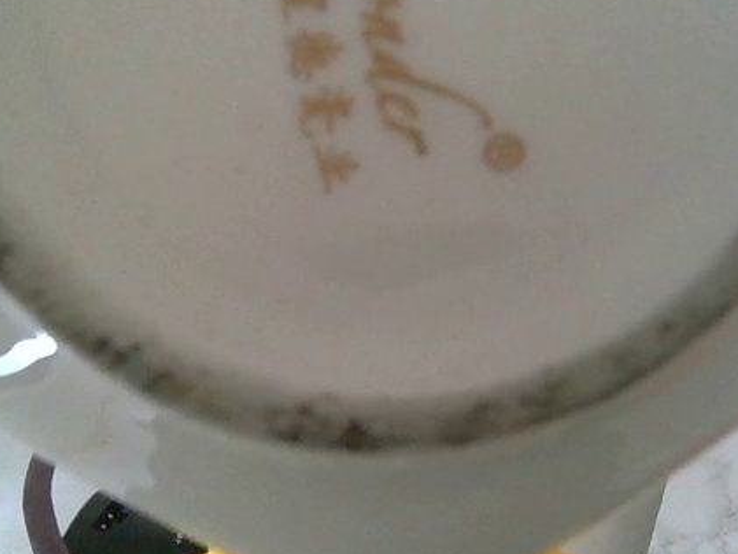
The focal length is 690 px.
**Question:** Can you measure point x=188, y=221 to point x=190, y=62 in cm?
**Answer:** 1.3 cm

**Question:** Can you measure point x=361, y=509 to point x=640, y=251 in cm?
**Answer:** 2.9 cm

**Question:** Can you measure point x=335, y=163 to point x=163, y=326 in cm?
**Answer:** 1.8 cm

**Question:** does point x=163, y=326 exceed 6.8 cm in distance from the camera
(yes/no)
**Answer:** No

